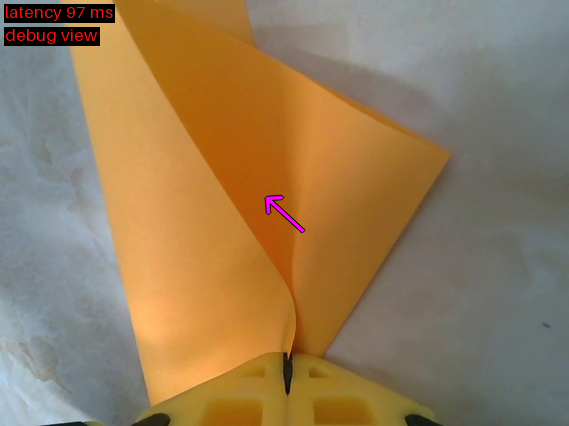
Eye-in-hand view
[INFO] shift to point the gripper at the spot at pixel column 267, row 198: left 0 cm / up 4 cm
